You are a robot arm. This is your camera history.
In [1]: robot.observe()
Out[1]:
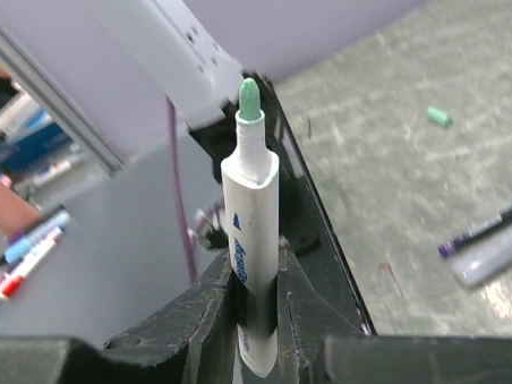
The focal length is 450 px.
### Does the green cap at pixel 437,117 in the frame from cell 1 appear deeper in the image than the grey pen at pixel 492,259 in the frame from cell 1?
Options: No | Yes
Yes

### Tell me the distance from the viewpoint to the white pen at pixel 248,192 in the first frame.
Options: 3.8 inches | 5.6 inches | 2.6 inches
3.8 inches

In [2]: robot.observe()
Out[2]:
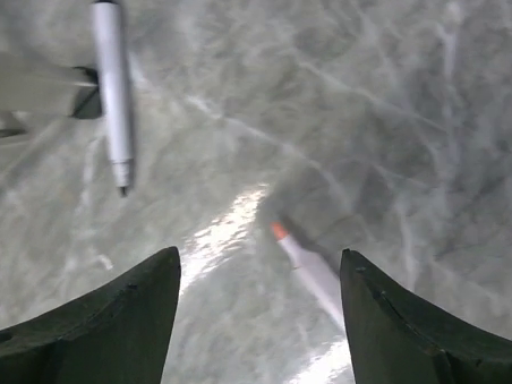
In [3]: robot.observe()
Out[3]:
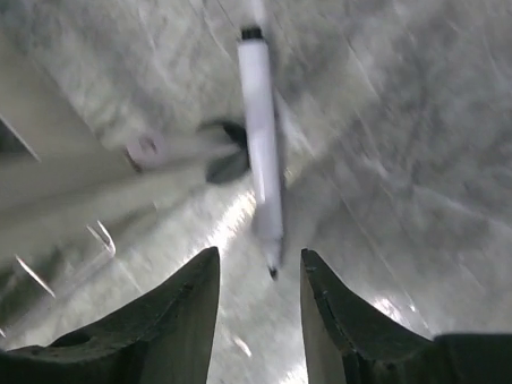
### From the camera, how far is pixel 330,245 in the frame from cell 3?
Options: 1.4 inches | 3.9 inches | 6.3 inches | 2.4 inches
6.3 inches

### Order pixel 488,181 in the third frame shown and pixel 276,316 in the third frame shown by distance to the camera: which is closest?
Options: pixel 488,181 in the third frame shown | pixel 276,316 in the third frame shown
pixel 488,181 in the third frame shown

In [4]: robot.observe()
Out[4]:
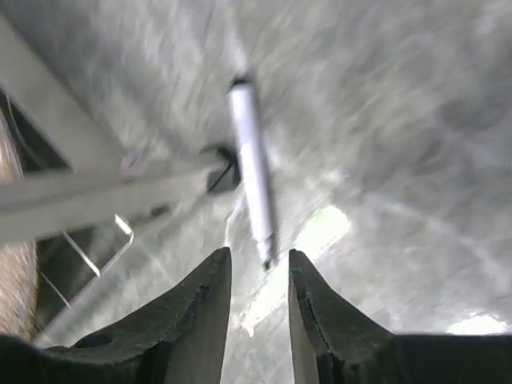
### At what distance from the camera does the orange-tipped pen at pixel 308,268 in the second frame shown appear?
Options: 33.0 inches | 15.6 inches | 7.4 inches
7.4 inches

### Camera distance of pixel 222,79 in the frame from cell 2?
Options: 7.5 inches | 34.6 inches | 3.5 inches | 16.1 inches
7.5 inches

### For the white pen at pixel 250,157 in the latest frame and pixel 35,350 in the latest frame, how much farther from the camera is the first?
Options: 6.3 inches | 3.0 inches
6.3 inches

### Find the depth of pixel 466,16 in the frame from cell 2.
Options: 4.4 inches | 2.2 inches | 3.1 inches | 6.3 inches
6.3 inches

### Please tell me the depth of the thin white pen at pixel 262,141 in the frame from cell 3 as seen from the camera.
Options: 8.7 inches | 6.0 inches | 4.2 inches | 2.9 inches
6.0 inches

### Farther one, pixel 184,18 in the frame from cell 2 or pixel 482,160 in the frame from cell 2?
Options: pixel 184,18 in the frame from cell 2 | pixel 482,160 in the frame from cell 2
pixel 184,18 in the frame from cell 2

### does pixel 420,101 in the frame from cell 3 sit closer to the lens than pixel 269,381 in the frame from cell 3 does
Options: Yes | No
Yes

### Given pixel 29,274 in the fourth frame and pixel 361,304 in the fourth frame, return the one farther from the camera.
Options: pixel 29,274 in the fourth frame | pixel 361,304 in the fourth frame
pixel 29,274 in the fourth frame

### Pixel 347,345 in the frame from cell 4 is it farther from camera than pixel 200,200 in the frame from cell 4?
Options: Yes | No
No

